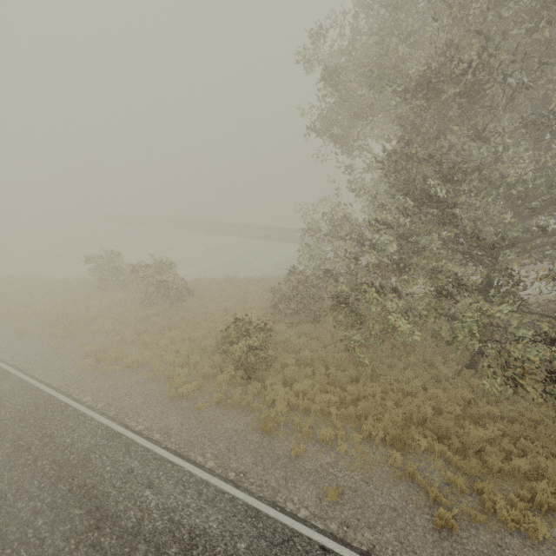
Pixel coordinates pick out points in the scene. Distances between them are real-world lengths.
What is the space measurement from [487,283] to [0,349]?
2126 cm

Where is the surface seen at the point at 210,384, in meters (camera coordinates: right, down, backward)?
(-2.77, 4.38, -11.43)

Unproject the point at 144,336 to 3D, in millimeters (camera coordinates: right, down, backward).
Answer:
(-6824, 3001, -14227)

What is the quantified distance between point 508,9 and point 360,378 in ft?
39.0

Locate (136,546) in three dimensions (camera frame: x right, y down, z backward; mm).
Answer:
(-3172, 6041, -6246)

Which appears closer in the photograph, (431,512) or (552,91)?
(431,512)

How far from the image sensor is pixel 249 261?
93.0 feet

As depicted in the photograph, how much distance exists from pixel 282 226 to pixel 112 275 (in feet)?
102

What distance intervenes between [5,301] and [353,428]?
23.1 metres

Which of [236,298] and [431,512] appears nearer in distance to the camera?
[431,512]

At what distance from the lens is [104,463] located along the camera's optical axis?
809 centimetres

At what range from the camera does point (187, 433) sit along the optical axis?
9.24 m

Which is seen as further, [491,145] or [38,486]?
[491,145]

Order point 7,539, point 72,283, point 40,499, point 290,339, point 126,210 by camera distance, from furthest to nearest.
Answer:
point 126,210 > point 72,283 > point 290,339 > point 40,499 > point 7,539

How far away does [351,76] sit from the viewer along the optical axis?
34.8 feet

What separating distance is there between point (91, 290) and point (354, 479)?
20858mm

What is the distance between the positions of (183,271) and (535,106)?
2442 cm

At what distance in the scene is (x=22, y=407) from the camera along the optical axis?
10.1m

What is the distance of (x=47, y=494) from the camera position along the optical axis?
23.9 ft

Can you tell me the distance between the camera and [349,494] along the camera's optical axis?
7.46 meters

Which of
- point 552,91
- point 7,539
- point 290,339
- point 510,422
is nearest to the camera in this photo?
point 7,539

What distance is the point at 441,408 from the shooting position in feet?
33.4

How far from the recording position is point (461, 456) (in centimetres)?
815
